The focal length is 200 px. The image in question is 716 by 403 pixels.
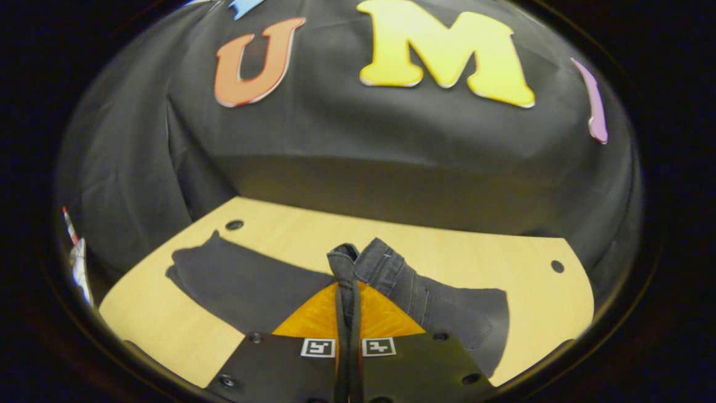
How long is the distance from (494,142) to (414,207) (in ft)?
0.85

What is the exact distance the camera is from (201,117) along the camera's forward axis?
45.0 centimetres

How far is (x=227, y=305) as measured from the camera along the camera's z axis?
0.753 ft

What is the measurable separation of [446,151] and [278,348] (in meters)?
0.42

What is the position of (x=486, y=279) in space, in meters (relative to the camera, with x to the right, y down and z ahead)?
(0.267, 0.180, 0.319)

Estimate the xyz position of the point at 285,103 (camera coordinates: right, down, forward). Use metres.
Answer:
(-0.169, -0.268, 0.400)

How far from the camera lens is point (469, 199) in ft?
1.37

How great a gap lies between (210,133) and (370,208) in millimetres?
568

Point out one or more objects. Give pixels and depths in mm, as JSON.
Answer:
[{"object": "dark denim jeans", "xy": [240, 284], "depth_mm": 279}]

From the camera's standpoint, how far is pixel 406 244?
0.44 m

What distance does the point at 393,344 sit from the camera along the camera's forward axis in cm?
6.1

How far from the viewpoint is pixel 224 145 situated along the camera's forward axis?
47.9 centimetres

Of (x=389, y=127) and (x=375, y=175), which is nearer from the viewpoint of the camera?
(x=389, y=127)

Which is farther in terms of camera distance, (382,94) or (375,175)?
(375,175)

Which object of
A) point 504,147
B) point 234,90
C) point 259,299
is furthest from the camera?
point 234,90

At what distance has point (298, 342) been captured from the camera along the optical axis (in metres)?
0.06

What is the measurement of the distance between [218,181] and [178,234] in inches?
11.07

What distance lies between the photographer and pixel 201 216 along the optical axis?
621mm
